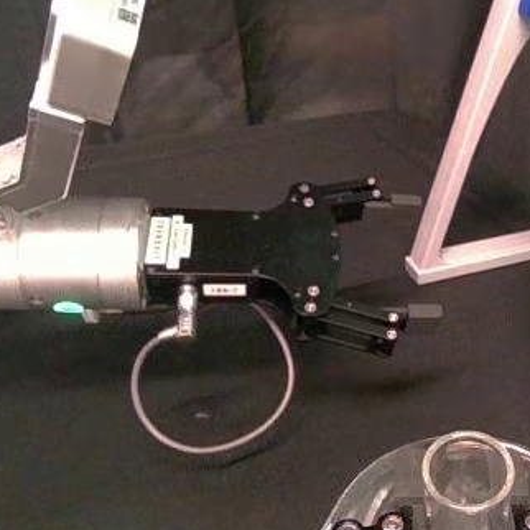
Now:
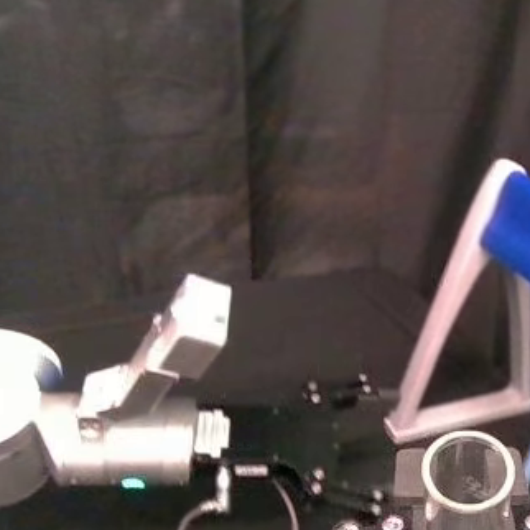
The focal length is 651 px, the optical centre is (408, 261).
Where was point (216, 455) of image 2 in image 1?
[174, 266]
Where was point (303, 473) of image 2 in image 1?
[293, 289]
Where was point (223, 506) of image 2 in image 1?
[186, 330]
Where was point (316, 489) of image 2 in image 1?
[311, 309]
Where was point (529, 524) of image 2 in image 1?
on the gripper
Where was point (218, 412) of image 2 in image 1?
[177, 217]
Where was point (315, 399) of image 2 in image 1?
[307, 202]
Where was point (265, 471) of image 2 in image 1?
[243, 290]
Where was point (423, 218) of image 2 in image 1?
[446, 46]
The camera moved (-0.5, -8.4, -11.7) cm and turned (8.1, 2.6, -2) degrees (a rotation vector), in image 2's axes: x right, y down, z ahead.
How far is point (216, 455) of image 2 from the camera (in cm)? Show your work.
In image 1: (174, 266)
Lens distortion: small
Corrected for the turn = (174, 266) rotated by (-8.1, -2.6, 2) degrees = (136, 351)
Disparity in y = 351 - 455 = -104 px
Pixels from centre = 351 - 261 = 90 px
Depth = (focal length × move down - pixels from centre × move ahead) / disparity = (651 × (-8.4) - 90 × (-11.7)) / (-104) = (-5468.4 - (-1053)) / (-104) = -4415.4 / (-104) = 42.5 cm
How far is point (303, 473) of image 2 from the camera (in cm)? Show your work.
In image 1: (293, 289)
Lens distortion: small
Corrected for the turn = (293, 289) rotated by (-8.1, -2.6, 2) degrees = (258, 378)
Disparity in y = 378 - 473 = -95 px
Pixels from centre = 378 - 261 = 117 px
Depth = (focal length × move down - pixels from centre × move ahead) / disparity = (651 × (-8.4) - 117 × (-11.7)) / (-95) = (-5468.4 - (-1368.9)) / (-95) = -4099.5 / (-95) = 43.2 cm
